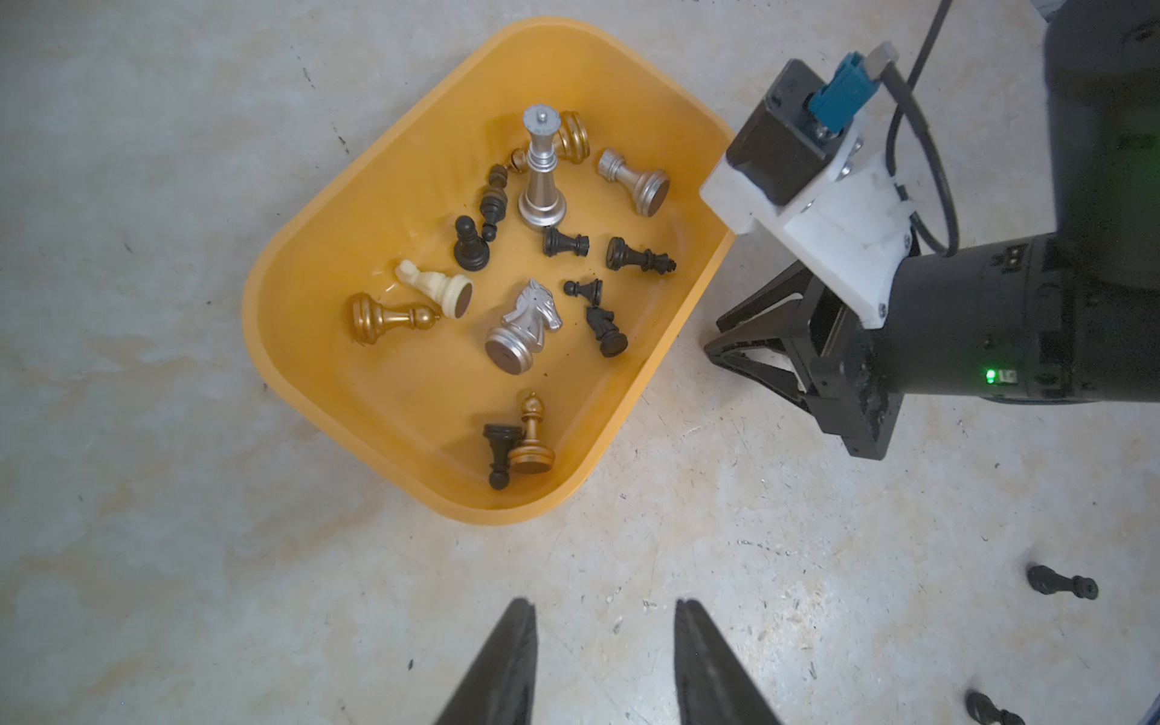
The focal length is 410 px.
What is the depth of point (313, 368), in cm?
20.1
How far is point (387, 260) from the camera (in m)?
0.231
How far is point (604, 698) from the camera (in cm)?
20.8
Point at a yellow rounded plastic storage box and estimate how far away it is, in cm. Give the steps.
Pixel: (405, 396)
Opposite edges: (357, 456), (647, 63)
Size in pixels = sqrt((647 - 357)**2 + (456 - 63)**2) = 488 px
Physical size ~ 24.3 cm
Depth = focal length * physical size / size in pixels = 410 * 24.3 / 488 = 20.4 cm
